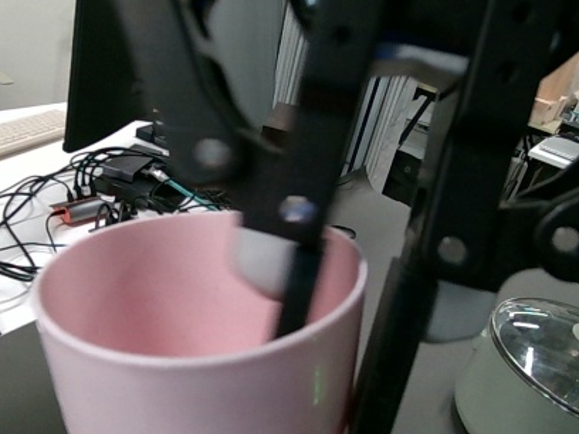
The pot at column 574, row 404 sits 57 cm from the camera.
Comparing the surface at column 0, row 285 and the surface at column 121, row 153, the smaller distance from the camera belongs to the surface at column 0, row 285.
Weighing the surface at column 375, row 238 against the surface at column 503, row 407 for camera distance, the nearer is the surface at column 503, row 407.
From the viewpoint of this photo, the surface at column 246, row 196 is 10 cm away.
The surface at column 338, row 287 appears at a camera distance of 13 cm.
